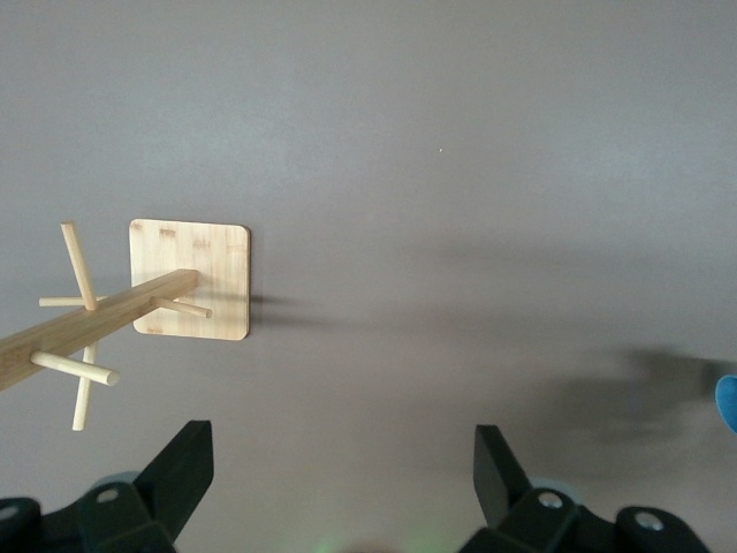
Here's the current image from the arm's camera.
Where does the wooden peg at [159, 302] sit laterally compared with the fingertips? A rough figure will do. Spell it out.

two hundred seventeen millimetres to the left

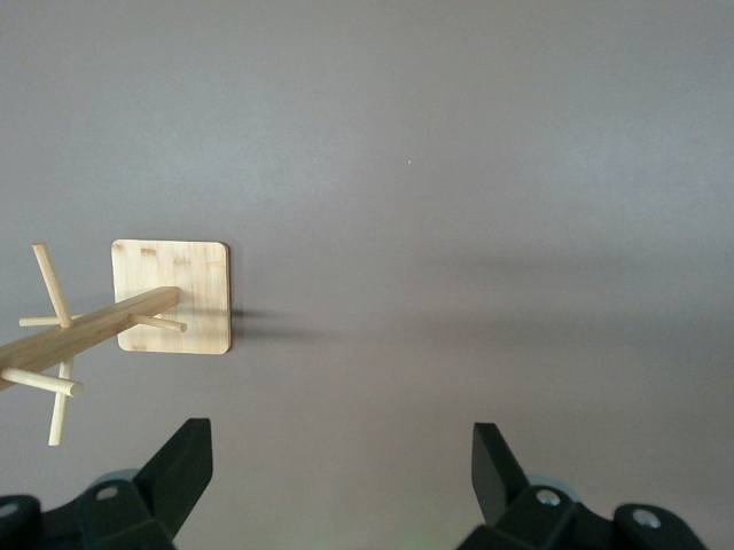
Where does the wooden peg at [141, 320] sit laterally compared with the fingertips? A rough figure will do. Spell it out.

two hundred forty-one millimetres to the left

